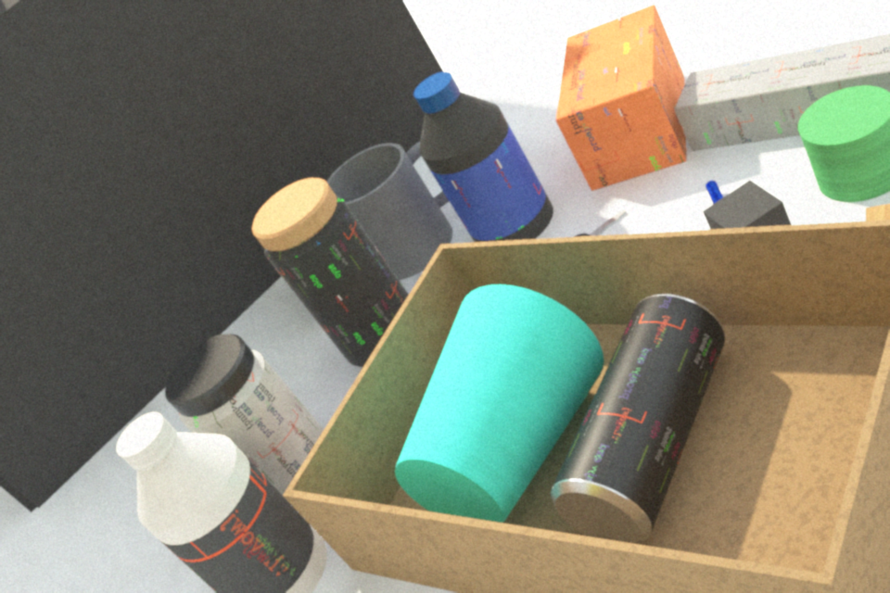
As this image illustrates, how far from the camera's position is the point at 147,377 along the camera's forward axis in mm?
863

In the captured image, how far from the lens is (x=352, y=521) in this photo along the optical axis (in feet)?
1.828

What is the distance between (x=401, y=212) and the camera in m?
0.785

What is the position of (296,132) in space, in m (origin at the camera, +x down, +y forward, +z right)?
(-0.141, 0.893, -0.127)

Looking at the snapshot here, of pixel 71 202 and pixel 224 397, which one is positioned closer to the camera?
pixel 224 397

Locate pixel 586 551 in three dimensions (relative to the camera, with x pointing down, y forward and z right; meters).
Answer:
(0.112, 0.458, 0.062)

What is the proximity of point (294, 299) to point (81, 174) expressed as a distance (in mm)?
196

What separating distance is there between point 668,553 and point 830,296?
0.656 feet

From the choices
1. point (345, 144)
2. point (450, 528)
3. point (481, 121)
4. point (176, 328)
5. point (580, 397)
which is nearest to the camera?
point (450, 528)

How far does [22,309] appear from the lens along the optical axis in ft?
2.591

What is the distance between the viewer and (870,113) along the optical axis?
2.024ft

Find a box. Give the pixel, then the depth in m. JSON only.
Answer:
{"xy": [622, 99], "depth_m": 0.723}

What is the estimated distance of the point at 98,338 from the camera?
32.68 inches

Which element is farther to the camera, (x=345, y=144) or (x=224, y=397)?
(x=345, y=144)

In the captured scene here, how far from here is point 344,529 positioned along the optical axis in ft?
1.877

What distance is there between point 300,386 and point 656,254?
0.309 meters

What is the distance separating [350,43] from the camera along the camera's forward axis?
2.967 ft

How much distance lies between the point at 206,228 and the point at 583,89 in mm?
330
